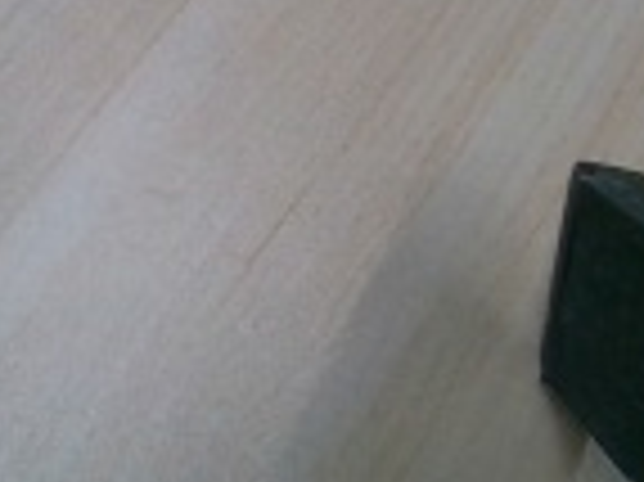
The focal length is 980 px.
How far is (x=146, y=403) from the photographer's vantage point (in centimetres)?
10.4

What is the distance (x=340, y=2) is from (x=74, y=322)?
0.183 feet

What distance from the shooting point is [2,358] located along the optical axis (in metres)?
0.102

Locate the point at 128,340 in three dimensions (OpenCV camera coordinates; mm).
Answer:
(-21, 11, 106)

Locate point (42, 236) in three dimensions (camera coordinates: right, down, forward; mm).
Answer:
(-32, 0, 109)

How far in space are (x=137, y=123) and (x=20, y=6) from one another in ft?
0.076

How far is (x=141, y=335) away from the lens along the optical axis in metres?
0.107

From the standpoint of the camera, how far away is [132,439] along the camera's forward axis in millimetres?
102

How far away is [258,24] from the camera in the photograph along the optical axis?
0.416ft

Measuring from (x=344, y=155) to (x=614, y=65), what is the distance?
3.8cm

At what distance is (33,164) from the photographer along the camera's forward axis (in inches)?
4.41

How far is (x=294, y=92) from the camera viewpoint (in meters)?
0.124

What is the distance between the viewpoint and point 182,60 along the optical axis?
12.2 centimetres

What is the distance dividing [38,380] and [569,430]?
2.21 inches

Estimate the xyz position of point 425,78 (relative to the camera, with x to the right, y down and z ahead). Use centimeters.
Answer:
(1.2, -2.1, 12.8)

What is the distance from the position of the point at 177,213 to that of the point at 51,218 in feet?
0.048

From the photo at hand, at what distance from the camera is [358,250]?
117mm
